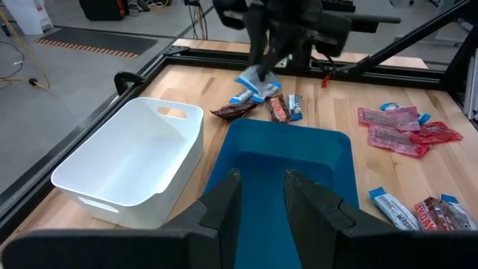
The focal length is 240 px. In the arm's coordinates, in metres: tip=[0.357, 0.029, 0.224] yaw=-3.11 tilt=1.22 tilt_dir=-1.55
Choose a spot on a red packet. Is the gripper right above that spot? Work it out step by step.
Red packet: at (385, 137)
Going straight down, the gripper lands: below the image
Error right in the image ≈ 0.266 m
Error up in the image ≈ 0.275 m
Image right, in the arm's axes = (cos(yaw), sin(yaw)) = (cos(-3.11), sin(-3.11)) = (-1.000, -0.032)
Image up, in the arm's axes = (-sin(yaw), cos(yaw)) = (0.032, -1.000)
Move = error right · image right + error up · image up = 0.266 · (-1.000, -0.032) + 0.275 · (0.032, -1.000) = (-0.257, -0.284) m
Target = tip + move = (0.357, 0.029) + (-0.257, -0.284) = (0.100, -0.255) m
Length of the move = √((-0.257)² + (-0.284)²) = 0.383 m
Lined up (within 0.02 m)? 0.383 ≥ 0.02, so no
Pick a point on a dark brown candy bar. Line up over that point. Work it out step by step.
Dark brown candy bar: at (231, 111)
Going straight down, the gripper lands: below the image
Error right in the image ≈ -0.026 m
Error up in the image ≈ 0.334 m
Image right, in the arm's axes = (cos(yaw), sin(yaw)) = (cos(-3.11), sin(-3.11)) = (-1.000, -0.032)
Image up, in the arm's axes = (-sin(yaw), cos(yaw)) = (0.032, -1.000)
Move = error right · image right + error up · image up = -0.026 · (-1.000, -0.032) + 0.334 · (0.032, -1.000) = (0.037, -0.333) m
Target = tip + move = (0.357, 0.029) + (0.037, -0.333) = (0.394, -0.304) m
Length of the move = √(0.037² + (-0.333)²) = 0.335 m
Lined up already (within 0.02 m)? 0.335 ≥ 0.02, so no
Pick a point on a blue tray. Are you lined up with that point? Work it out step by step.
Blue tray: at (267, 148)
Going straight down, the gripper lands: below the image
Error right in the image ≈ 0.039 m
Error up in the image ≈ 0.238 m
Image right, in the arm's axes = (cos(yaw), sin(yaw)) = (cos(-3.11), sin(-3.11)) = (-1.000, -0.032)
Image up, in the arm's axes = (-sin(yaw), cos(yaw)) = (0.032, -1.000)
Move = error right · image right + error up · image up = 0.039 · (-1.000, -0.032) + 0.238 · (0.032, -1.000) = (-0.031, -0.239) m
Target = tip + move = (0.357, 0.029) + (-0.031, -0.239) = (0.326, -0.210) m
Length of the move = √((-0.031)² + (-0.239)²) = 0.241 m
Lined up (within 0.02 m)? 0.241 ≥ 0.02, so no
